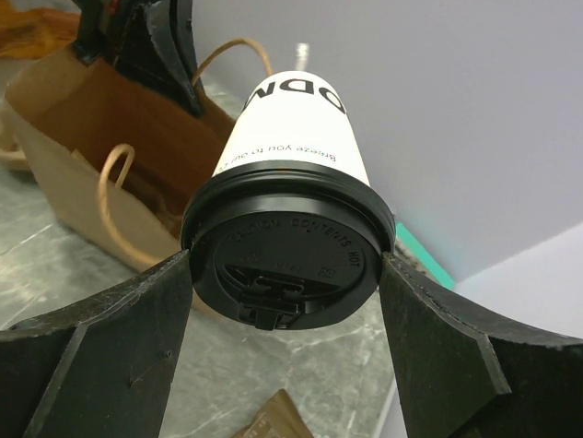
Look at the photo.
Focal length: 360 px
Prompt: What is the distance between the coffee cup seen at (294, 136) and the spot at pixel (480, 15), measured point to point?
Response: The actual distance between the coffee cup seen at (294, 136) and the spot at pixel (480, 15) is close to 561 mm.

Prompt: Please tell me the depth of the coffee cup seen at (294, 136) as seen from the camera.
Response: The camera sees the coffee cup seen at (294, 136) at a depth of 147 mm.

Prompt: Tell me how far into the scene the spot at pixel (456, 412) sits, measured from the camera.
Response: In this image, the depth of the spot at pixel (456, 412) is roughly 74 mm.

